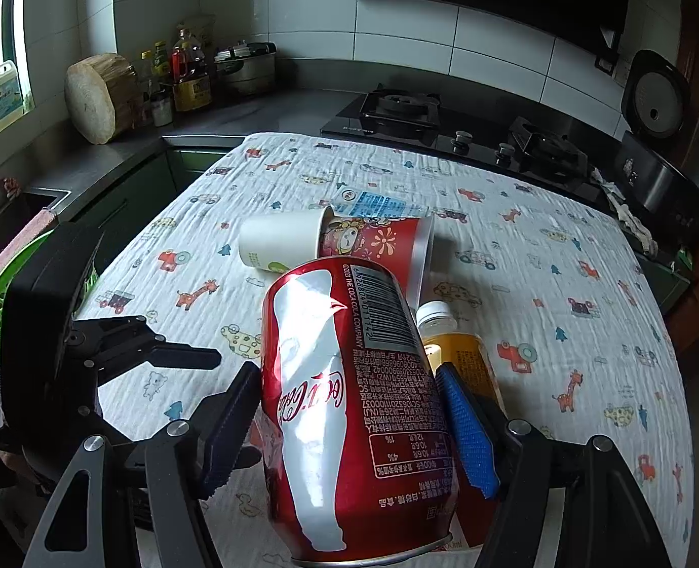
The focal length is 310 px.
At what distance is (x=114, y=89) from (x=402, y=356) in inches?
36.48

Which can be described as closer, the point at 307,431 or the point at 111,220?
the point at 307,431

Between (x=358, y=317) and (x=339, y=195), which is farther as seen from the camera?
(x=339, y=195)

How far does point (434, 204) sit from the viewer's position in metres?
0.421

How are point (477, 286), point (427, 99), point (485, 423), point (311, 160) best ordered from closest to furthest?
point (485, 423), point (477, 286), point (311, 160), point (427, 99)

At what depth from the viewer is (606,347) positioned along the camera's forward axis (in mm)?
262

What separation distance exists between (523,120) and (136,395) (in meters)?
1.024

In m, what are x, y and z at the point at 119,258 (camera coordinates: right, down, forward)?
(-0.295, -0.033, 0.319)

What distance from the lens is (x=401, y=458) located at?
0.237 feet

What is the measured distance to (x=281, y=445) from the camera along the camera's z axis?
8.3 centimetres

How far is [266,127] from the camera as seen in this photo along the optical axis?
65.9cm

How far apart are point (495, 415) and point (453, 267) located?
0.269 meters

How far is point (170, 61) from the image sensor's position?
63.8 cm

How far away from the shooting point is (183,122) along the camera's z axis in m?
0.716

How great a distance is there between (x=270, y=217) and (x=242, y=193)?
0.557ft

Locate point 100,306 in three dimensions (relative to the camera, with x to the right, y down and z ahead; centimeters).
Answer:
(-28.0, 2.5, 26.8)

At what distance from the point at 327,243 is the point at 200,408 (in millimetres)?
195

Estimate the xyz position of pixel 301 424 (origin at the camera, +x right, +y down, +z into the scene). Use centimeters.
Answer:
(-1.4, 4.0, 8.2)

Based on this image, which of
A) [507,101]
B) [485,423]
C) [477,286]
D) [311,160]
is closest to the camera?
[485,423]

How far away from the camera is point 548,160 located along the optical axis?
2.090ft

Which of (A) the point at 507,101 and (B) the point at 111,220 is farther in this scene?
(A) the point at 507,101

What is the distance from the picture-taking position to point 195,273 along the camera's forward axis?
310mm

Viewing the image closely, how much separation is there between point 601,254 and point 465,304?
311 mm
